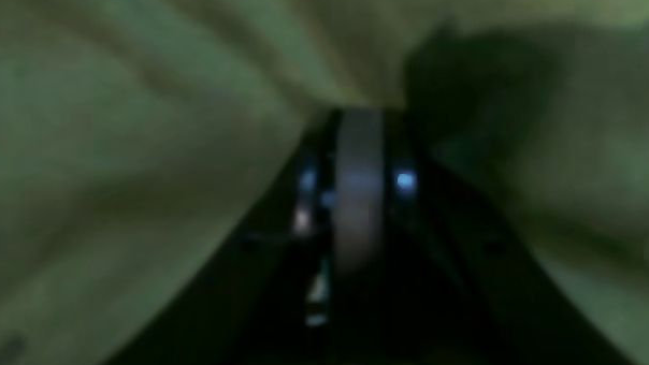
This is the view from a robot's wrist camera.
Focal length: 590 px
From the camera, how far is the point at 574,107? 4.0 inches
I want to know how far the point at 397,228 is from the camera. 3.6 inches
Please report the distance between the lens and the point at 615,113. 3.9 inches
If I'm looking through this camera, how far away is the point at 487,58? 4.1 inches
From where this photo was taken, how far away is the point at 400,178? 3.7 inches
